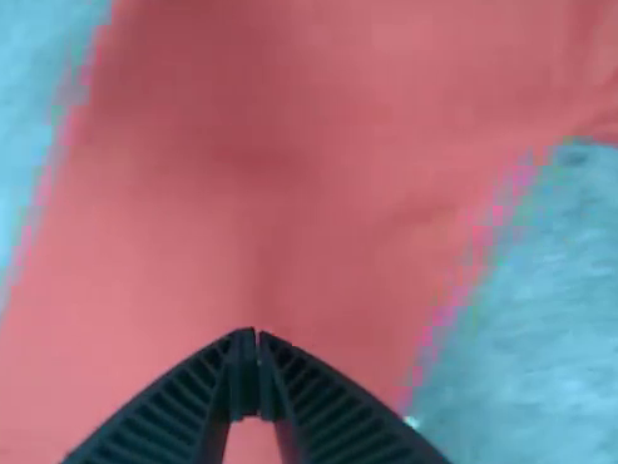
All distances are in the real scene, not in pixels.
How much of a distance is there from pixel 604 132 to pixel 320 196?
0.257 ft

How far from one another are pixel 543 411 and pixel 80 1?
0.595ft

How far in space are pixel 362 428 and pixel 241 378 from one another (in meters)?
0.034

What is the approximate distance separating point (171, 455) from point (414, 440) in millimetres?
39

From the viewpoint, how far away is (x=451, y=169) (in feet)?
0.537

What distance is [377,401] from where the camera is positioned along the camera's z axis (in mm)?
103

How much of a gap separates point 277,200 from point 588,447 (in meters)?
0.122

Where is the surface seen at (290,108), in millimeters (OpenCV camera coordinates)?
(-5, -35, 162)

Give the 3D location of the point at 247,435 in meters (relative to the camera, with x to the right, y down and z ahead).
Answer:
(-0.020, 0.066, 0.185)

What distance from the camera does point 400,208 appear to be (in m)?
0.168

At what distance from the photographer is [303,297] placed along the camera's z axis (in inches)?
6.93

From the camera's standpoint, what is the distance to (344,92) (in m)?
0.160

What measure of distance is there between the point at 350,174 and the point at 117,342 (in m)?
0.093

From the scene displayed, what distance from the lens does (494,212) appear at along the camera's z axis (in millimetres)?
166

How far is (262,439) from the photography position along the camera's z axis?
184mm

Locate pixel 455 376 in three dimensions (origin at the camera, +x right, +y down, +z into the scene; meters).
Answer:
(0.045, 0.045, 0.179)

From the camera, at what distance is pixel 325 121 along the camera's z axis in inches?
6.40

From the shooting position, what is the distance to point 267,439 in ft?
0.603
